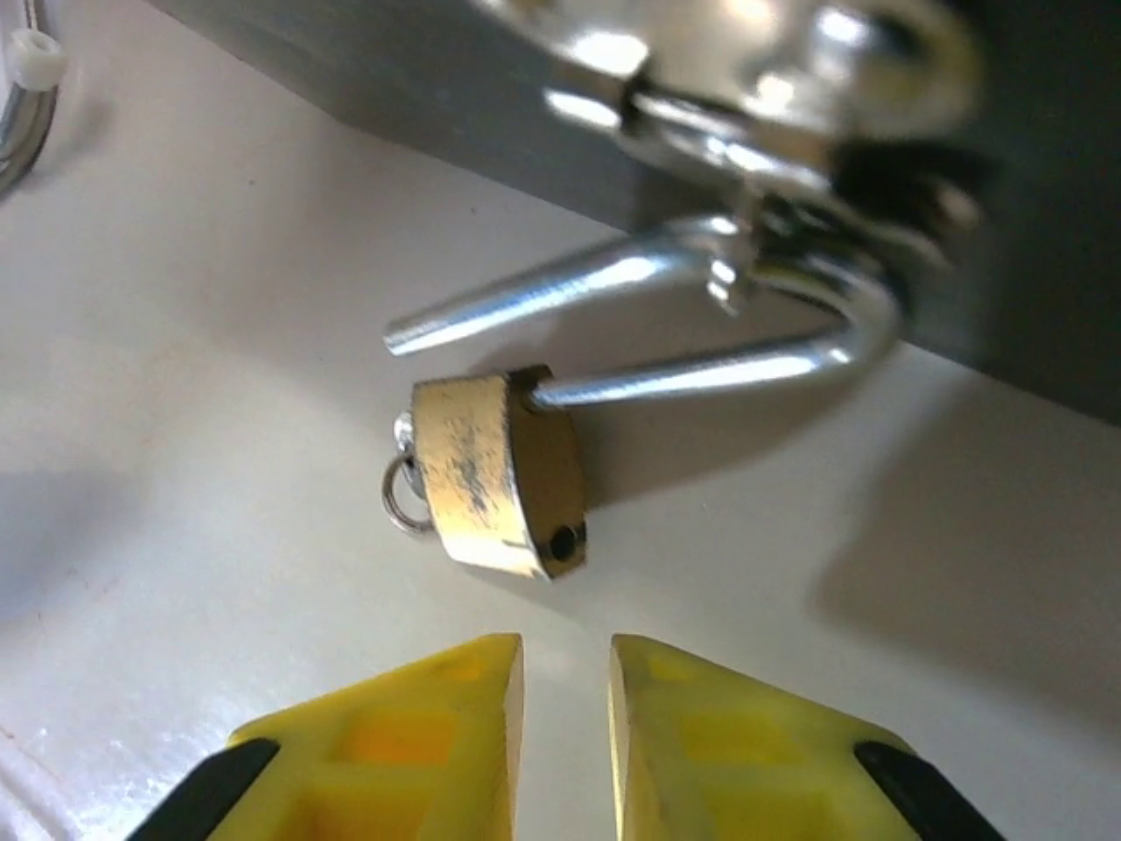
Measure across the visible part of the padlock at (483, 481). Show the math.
Real size ≈ 2.8 cm
Opposite edges: (468, 377), (496, 569)
Apparent size = √((496 - 468)² + (569 - 377)²) = 194 px
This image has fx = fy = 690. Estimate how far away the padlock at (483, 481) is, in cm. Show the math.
Distance = focal length · real size / apparent size = 690 · 2.8 / 194 = 10.0 cm
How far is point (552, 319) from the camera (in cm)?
11.5
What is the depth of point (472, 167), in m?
0.118
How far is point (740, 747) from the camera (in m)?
0.073
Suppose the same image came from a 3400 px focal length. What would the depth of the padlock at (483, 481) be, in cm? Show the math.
Distance = focal length · real size / apparent size = 3400 · 2.8 / 194 = 49.1 cm
